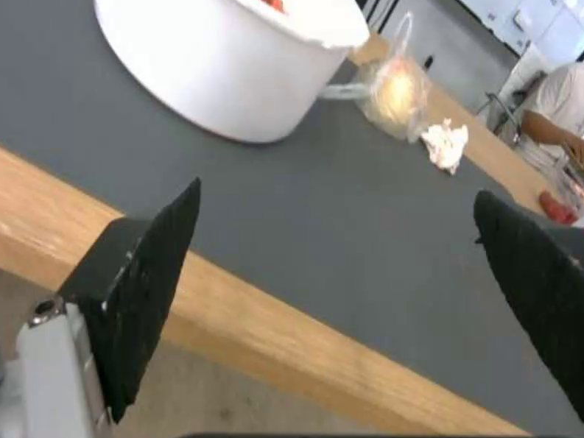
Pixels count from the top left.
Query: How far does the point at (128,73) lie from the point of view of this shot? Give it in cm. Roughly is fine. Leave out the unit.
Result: 25
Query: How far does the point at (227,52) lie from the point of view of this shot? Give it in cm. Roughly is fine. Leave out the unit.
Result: 22
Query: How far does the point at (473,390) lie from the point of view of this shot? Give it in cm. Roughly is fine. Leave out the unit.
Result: 27
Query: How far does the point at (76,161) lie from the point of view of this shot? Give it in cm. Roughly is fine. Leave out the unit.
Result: 20
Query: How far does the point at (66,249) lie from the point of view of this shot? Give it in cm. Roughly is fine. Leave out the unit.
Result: 17
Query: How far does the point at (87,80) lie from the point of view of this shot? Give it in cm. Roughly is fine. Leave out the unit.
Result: 23
